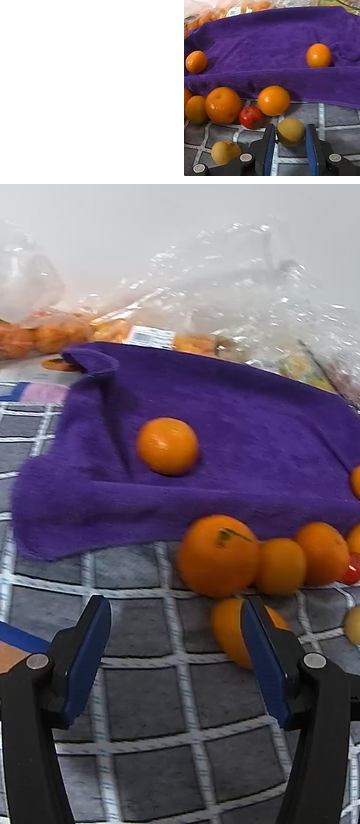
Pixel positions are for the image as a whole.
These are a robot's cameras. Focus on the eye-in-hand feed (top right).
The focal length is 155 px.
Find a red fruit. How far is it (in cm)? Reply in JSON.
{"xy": [251, 117], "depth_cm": 14.9}
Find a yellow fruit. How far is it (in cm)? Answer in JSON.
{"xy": [290, 132], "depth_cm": 11.4}
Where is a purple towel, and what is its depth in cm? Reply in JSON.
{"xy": [275, 39], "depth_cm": 26.8}
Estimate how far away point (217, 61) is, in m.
0.246
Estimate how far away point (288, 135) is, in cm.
11.4
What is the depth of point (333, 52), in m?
0.220
